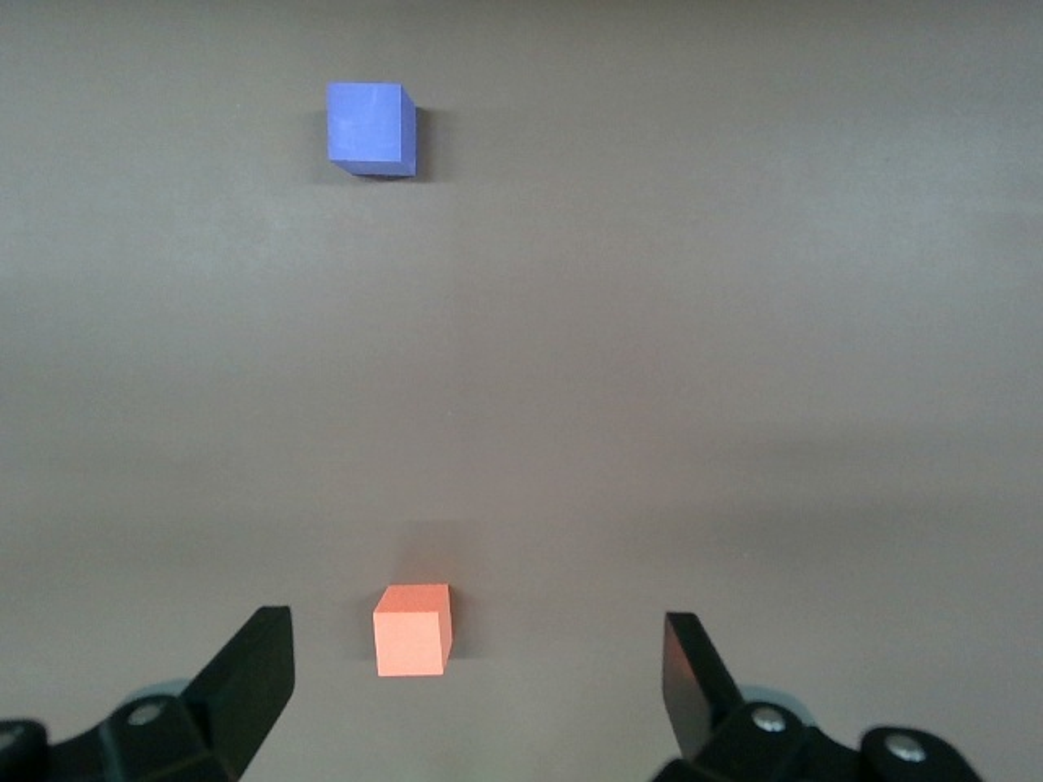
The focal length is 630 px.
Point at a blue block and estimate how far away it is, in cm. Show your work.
Position in the image: (370, 118)
Edges: (372, 83), (372, 175)
Span in the image = 175 - 83 = 92 px
Real span: about 7.1 cm
Distance = focal length * real span / span in the image = 630 * 7.1 / 92 = 48.6 cm
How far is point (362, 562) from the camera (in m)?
0.625
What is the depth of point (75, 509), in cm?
62.0
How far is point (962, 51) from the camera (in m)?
0.542
